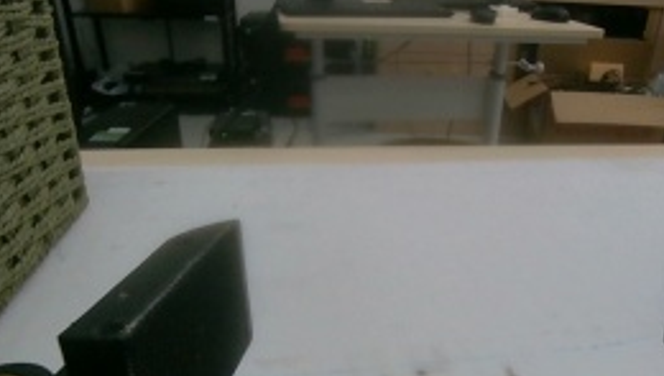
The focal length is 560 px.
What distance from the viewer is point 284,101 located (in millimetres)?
2753

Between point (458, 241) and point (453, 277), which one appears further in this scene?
point (458, 241)

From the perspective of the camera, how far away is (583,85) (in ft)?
7.307

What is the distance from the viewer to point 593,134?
2.047 m

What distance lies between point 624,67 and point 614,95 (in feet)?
1.183

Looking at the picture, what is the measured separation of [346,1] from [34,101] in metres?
1.434

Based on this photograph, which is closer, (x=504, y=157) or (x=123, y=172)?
(x=123, y=172)

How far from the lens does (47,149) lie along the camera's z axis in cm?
27.6

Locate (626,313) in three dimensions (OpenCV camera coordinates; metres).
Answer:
(0.123, 0.052, 0.215)

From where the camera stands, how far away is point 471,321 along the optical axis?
214 millimetres

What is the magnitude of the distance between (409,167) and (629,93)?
217.8cm

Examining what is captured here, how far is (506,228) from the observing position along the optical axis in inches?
11.34

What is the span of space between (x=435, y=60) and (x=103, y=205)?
224.5cm

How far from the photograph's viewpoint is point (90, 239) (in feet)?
0.931

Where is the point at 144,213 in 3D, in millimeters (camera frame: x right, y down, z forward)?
(-98, 14, 309)

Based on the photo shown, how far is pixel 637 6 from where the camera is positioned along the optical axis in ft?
7.683

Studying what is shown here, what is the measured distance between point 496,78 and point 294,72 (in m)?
1.197

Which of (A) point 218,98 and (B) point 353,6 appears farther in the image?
(A) point 218,98

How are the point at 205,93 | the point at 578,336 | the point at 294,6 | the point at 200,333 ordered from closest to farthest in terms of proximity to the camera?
the point at 200,333 → the point at 578,336 → the point at 294,6 → the point at 205,93

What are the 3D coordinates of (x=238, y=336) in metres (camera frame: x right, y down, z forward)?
(-0.016, 0.026, 0.099)

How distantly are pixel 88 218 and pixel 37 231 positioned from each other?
4.8 cm

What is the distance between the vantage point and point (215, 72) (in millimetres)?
2886

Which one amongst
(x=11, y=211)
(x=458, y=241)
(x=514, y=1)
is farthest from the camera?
(x=514, y=1)
